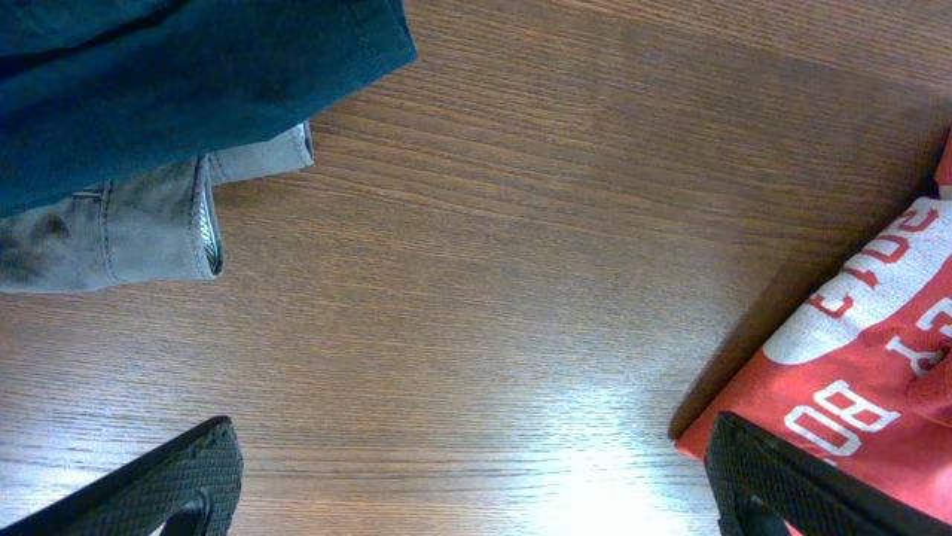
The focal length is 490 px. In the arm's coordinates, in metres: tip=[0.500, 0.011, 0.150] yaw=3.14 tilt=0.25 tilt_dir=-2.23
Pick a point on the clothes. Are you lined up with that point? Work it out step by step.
Clothes: at (879, 343)
Spot straight below the gripper: (427, 255)
Gap right in the image ≈ 0.247 m
Gap up in the image ≈ -0.049 m
Image right, in the arm's axes = (cos(yaw), sin(yaw)) = (cos(3.14), sin(3.14)) = (-1.000, 0.002)
Image up, in the arm's axes = (-sin(yaw), cos(yaw)) = (-0.002, -1.000)
Move = gap right × image right + gap up × image up = 0.247 × (-1.000, 0.002) + (-0.049) × (-0.002, -1.000) = (-0.247, 0.049) m
New position = tip + move = (0.500, 0.011) + (-0.247, 0.049) = (0.253, 0.060) m
Distance to move = √((-0.247)² + 0.049²) = 0.252 m
Lined up (within 0.02 m)? 0.252 ≥ 0.02, so no
